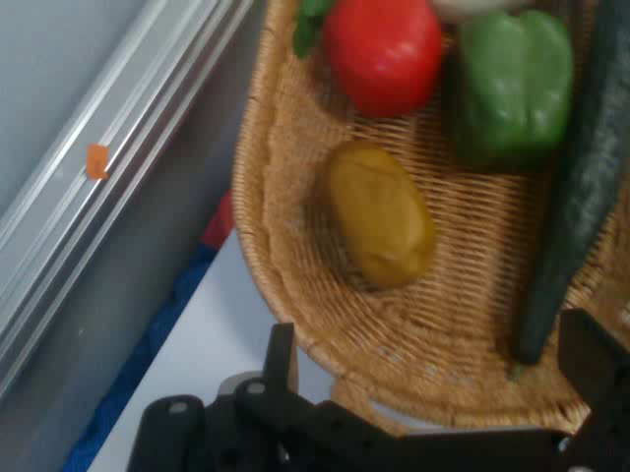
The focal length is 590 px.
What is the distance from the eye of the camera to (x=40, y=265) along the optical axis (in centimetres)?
47.7

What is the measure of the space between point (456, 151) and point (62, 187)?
318 mm

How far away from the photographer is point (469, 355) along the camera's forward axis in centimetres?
34.3

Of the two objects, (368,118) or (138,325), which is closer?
(368,118)

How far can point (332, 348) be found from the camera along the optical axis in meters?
0.325

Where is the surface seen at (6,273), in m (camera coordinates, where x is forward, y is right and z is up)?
(0.474, -0.244, -0.031)

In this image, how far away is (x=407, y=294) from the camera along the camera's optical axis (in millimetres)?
361

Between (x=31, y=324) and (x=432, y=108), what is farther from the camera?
(x=31, y=324)

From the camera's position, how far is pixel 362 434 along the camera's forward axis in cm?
10.9

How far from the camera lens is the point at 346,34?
13.71 inches

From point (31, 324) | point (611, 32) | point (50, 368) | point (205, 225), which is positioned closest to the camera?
point (611, 32)

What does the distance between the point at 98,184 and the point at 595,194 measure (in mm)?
369

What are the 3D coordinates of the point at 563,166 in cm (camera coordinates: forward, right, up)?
(32.7, 13.5, 3.7)

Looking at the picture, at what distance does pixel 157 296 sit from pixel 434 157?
424 mm

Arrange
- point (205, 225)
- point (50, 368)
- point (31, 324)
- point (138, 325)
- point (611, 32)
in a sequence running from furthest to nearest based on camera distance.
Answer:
point (205, 225)
point (138, 325)
point (50, 368)
point (31, 324)
point (611, 32)

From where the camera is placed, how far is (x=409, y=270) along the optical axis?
12.66 inches

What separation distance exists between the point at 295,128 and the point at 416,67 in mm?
85

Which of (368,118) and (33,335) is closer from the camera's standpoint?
(368,118)

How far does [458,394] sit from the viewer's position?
1.077 ft

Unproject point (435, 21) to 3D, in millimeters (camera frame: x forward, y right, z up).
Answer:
(350, 70, 125)

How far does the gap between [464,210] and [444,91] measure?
0.244ft

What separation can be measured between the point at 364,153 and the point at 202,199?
41.5 centimetres

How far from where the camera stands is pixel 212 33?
21.43 inches
